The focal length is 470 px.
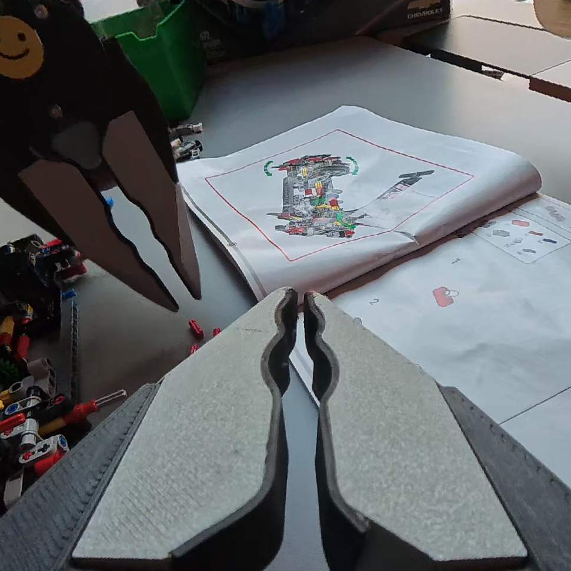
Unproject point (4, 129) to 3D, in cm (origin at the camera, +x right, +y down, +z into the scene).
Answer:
(-13.1, -7.0, 23.8)

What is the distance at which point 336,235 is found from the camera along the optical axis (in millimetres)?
300

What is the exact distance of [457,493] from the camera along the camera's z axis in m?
0.069

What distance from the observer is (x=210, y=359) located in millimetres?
103

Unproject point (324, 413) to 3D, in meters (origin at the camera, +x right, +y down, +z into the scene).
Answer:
(0.008, 0.026, 0.089)

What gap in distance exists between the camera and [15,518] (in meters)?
0.067

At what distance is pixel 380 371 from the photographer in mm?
98

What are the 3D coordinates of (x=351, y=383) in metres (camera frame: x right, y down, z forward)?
(0.014, 0.021, 0.095)

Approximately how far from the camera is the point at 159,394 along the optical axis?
92 millimetres

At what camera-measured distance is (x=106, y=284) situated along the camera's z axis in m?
0.359

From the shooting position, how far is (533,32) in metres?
0.561

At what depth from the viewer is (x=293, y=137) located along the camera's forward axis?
483 mm
